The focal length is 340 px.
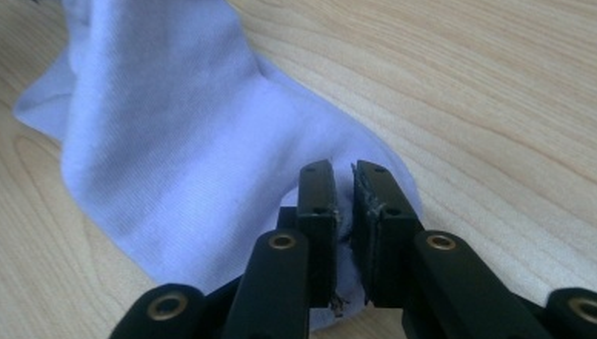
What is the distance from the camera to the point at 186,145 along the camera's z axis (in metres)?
0.12

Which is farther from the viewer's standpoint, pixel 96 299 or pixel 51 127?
pixel 51 127

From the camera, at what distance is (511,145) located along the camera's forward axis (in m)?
0.12

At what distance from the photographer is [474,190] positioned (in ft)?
0.39

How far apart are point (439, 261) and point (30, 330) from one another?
13.9cm

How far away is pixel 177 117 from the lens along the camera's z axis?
115mm

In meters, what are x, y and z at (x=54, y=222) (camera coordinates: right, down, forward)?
(-0.097, 0.021, 0.136)

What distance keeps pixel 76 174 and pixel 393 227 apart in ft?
0.29

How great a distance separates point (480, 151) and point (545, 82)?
43 mm

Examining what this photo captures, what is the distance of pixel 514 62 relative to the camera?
138mm

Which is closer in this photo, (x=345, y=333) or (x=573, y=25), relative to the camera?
(x=345, y=333)

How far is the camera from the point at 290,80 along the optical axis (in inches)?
5.84

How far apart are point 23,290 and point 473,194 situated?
6.62 inches

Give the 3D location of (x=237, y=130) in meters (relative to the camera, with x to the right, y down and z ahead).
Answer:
(-0.021, -0.014, 0.120)

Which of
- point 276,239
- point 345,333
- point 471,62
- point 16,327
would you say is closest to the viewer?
point 276,239

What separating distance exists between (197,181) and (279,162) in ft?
0.09

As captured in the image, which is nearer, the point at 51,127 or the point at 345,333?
the point at 345,333

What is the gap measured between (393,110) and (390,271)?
0.08m

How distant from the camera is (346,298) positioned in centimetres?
9.3

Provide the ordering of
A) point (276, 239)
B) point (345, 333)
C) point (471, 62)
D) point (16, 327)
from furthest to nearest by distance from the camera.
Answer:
point (471, 62) > point (16, 327) > point (345, 333) > point (276, 239)

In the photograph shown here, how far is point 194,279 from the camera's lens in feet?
0.31

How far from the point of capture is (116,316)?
0.12 metres

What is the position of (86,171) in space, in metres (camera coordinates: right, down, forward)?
(-0.060, 0.001, 0.097)
